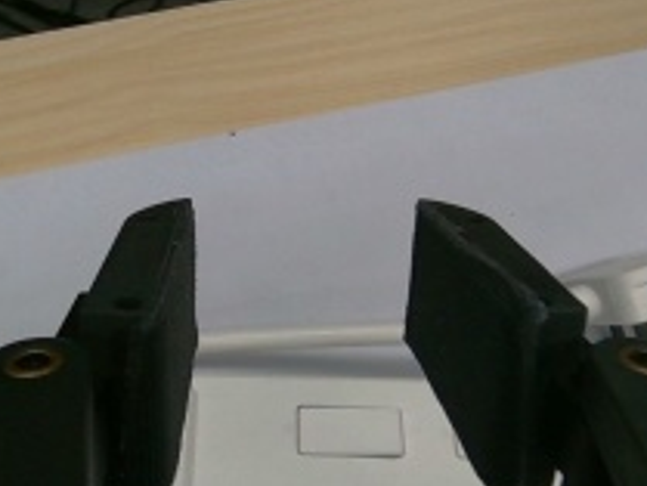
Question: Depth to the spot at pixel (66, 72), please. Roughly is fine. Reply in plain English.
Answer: Along the camera's viewing axis, the spot at pixel (66, 72) is 32 cm out.

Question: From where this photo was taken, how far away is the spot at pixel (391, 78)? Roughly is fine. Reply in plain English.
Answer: In camera coordinates, the spot at pixel (391, 78) has a depth of 33 cm.

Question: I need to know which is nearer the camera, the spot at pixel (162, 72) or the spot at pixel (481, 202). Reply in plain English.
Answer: Of the spot at pixel (162, 72) and the spot at pixel (481, 202), the camera is closer to the spot at pixel (481, 202).

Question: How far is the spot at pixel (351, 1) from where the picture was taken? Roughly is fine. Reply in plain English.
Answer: The spot at pixel (351, 1) lies at roughly 35 cm from the camera.

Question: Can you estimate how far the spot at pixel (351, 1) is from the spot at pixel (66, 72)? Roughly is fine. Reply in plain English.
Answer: The real-world distance between the spot at pixel (66, 72) and the spot at pixel (351, 1) is approximately 15 cm.

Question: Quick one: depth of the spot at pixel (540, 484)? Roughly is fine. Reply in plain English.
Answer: The z-distance from the camera to the spot at pixel (540, 484) is 9 cm.

